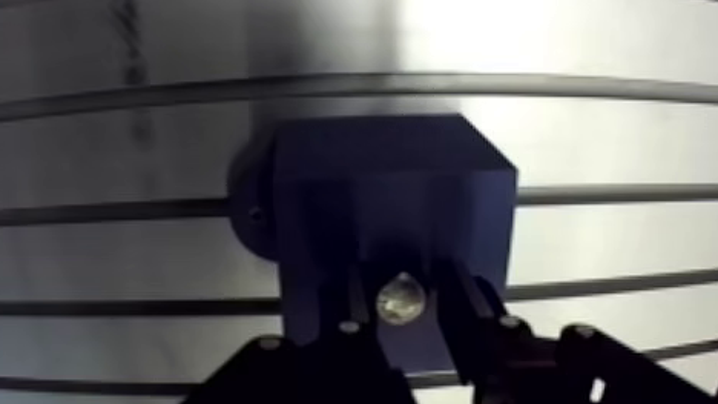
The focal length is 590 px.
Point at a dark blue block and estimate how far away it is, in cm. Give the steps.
Pixel: (391, 183)
Opposite edges: (277, 234), (513, 211)
Apparent size = √((513 - 277)² + (234 - 211)²) = 237 px
Real size ≈ 7.4 cm
Distance = focal length · real size / apparent size = 590 · 7.4 / 237 = 18.4 cm
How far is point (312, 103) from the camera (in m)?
0.232
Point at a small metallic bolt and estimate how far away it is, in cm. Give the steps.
Pixel: (402, 294)
Opposite edges: (383, 319), (419, 283)
Apparent size = √((419 - 383)² + (319 - 283)²) = 51 px
Real size ≈ 1.6 cm
Distance = focal length · real size / apparent size = 590 · 1.6 / 51 = 18.5 cm
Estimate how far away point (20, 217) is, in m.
0.257
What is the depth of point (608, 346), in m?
0.123
